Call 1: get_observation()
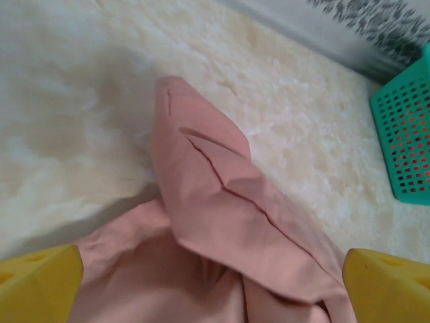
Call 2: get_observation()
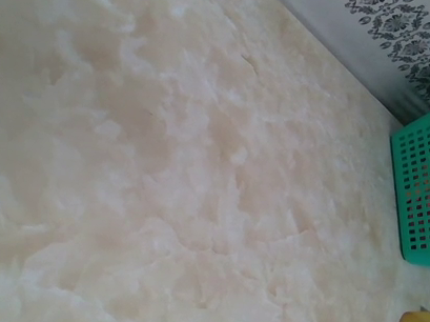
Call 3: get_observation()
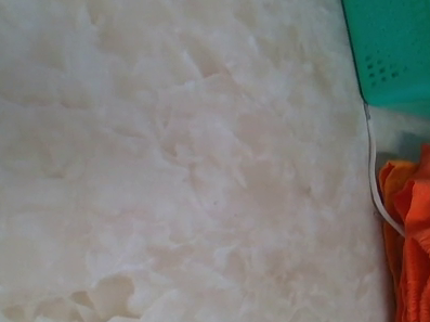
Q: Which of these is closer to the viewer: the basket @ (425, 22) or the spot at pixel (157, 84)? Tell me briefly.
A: Looks like the spot at pixel (157, 84).
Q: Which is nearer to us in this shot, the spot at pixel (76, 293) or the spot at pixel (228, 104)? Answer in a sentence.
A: It looks like the spot at pixel (76, 293) is nearer.
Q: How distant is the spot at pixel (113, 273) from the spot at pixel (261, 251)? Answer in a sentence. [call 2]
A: They're about 15.2 cm apart.
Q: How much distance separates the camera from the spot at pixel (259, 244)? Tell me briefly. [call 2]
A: Around 36.7 cm.
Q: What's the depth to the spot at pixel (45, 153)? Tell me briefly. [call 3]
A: Maybe 23.2 cm.
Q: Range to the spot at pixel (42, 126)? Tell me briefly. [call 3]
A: 23.5 cm.
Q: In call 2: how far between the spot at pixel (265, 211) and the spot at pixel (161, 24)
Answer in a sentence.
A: That's roughly 18.6 cm.
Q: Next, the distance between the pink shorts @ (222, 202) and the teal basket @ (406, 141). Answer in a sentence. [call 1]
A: I'd say 39.1 cm.
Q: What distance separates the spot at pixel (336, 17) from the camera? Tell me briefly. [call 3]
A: Estimated at 50.8 cm.
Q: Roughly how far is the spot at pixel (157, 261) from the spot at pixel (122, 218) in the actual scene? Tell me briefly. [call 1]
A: Just about 4.1 cm.
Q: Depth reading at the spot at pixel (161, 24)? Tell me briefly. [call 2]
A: Close to 34.1 cm.
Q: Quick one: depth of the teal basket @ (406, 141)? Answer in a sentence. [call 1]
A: I'd say 41.1 cm.
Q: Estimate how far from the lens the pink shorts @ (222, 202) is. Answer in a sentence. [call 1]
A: The pink shorts @ (222, 202) sit about 16.7 cm away.
